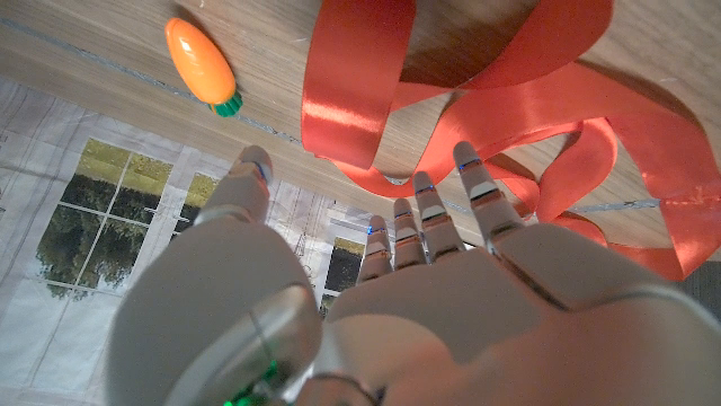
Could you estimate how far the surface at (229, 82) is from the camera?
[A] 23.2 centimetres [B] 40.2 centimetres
A

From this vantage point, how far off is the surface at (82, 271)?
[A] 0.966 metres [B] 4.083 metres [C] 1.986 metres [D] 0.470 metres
D

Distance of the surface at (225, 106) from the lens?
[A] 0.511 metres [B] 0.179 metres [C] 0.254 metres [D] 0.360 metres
C

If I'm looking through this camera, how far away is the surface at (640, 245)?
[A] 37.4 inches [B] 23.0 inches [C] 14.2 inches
C

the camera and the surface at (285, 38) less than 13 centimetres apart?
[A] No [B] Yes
A

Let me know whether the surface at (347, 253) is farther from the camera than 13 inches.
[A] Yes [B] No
A

